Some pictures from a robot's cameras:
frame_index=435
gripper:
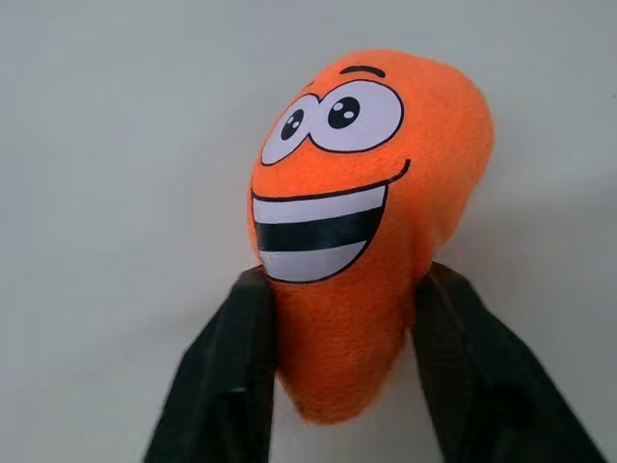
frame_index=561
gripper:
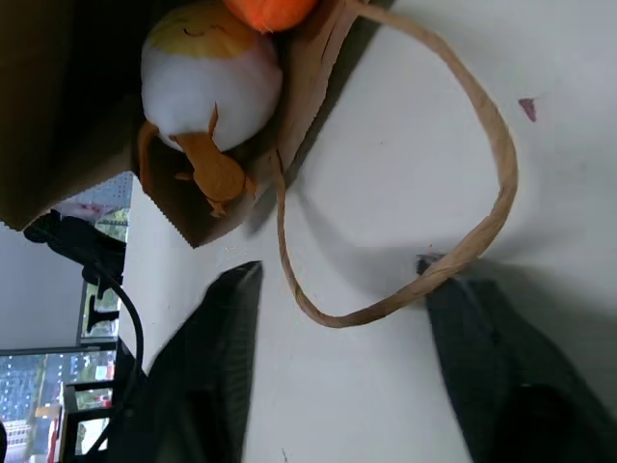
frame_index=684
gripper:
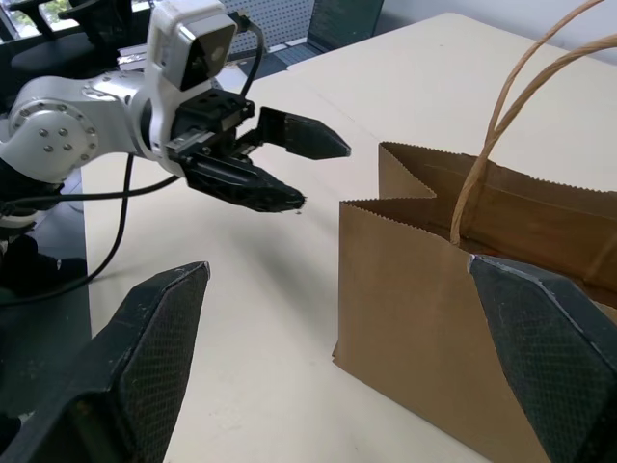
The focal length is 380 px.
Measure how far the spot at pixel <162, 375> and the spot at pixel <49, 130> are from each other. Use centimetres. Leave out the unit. 24.7
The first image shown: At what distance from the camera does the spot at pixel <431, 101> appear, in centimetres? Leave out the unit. 8.9
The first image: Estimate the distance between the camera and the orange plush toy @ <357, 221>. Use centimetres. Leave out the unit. 7.5
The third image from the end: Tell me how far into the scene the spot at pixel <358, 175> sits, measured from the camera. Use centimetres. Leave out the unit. 8.1
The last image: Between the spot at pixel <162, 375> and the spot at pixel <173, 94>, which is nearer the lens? spot at pixel <162, 375>
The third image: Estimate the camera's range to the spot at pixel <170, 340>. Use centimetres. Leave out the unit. 7.4
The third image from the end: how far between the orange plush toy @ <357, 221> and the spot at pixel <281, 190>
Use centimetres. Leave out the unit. 2.2
